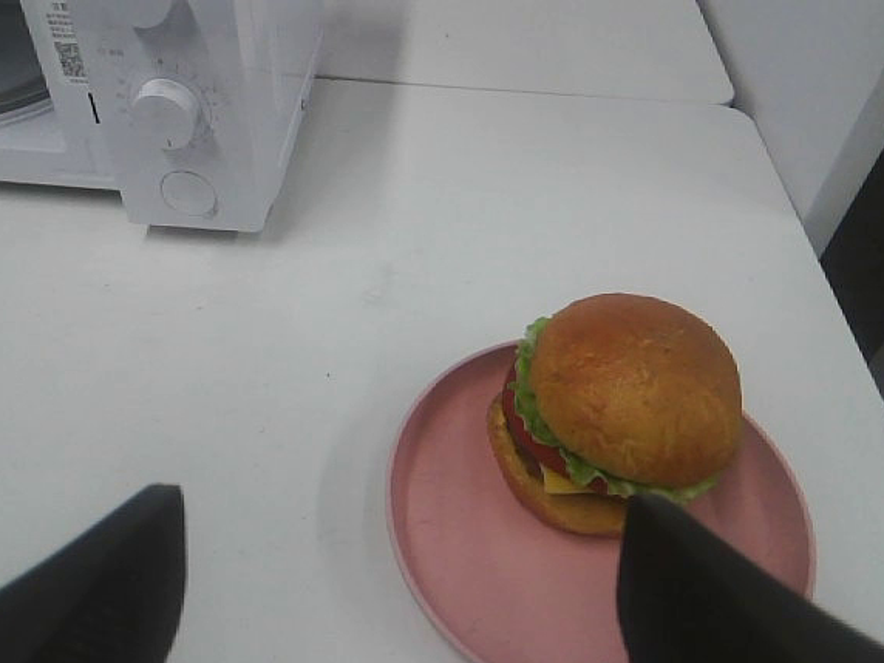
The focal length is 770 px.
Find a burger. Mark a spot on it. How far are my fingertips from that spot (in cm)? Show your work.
Where the fingertips would meet: pixel (411, 542), depth ~ 12.0 cm
Burger: pixel (615, 405), depth ~ 33.8 cm
Ahead = object depth - fingertip depth = 33.8 - 12.0 = 21.8 cm
Right of the fingertips ~ 9.0 cm
Down from the fingertips ~ -0.4 cm
Total distance = sqrt(ahead**2 + right**2 + down**2) = sqrt(21.8**2 + 9.0**2 + (-0.4)**2) = 23.6 cm
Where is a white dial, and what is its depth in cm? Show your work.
Location: (166, 108)
Edge pixels: (145, 134), (189, 91)
Apparent size = sqrt((189 - 145)**2 + (134 - 91)**2) = 62 px
Actual size ~ 3.7 cm
Distance = focal length * actual size / apparent size = 770 * 3.7 / 62 = 46.0 cm
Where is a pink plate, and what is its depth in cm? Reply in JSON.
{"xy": [512, 588], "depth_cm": 36.5}
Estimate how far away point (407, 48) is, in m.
0.726
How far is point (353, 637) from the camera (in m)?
0.353
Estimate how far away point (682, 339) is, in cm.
34.4
